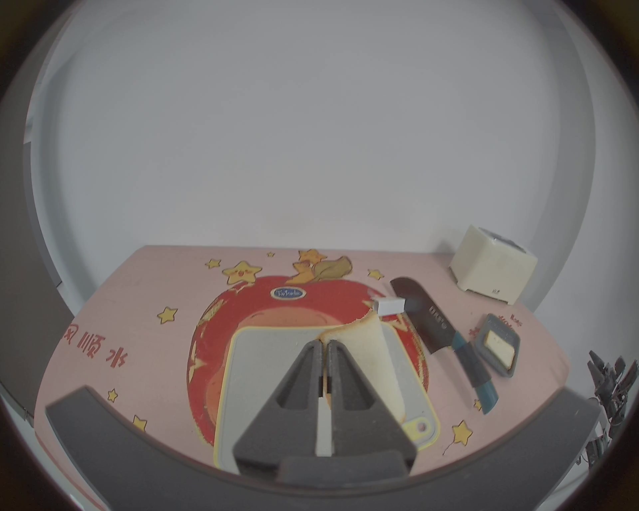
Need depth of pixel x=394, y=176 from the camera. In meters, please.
0.419
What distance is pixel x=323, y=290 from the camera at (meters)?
0.350
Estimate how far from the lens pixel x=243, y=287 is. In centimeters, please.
32.2
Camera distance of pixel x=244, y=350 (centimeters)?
21.3
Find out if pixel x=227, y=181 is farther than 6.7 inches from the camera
Yep.
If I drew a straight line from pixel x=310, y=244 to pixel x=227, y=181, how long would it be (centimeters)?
26.6
